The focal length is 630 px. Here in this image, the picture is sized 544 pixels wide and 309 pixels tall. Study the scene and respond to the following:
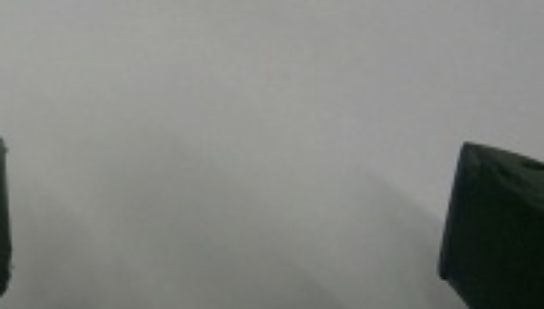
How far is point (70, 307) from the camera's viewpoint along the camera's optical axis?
0.395 feet

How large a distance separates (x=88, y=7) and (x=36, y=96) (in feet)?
0.12

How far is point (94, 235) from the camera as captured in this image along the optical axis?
0.428ft

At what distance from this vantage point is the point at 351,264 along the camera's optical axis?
14.0 centimetres

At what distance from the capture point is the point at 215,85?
0.16 metres

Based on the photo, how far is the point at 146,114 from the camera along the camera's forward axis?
5.98 inches

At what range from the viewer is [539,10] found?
0.20m

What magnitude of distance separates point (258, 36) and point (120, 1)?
0.04m

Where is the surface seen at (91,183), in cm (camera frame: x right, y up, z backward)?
(-4.1, -0.7, -13.7)

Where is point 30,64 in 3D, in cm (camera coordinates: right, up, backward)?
(-6.2, 2.3, -15.4)

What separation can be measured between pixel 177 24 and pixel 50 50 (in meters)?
0.04

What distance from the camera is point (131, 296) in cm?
12.5

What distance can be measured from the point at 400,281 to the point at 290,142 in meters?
0.04

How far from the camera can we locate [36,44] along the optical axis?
0.518 feet

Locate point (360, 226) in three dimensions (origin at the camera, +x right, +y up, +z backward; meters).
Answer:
(0.019, -0.016, -0.146)

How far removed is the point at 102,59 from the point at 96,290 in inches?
2.53

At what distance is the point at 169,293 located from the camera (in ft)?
0.41

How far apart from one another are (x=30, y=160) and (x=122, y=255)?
0.03 metres
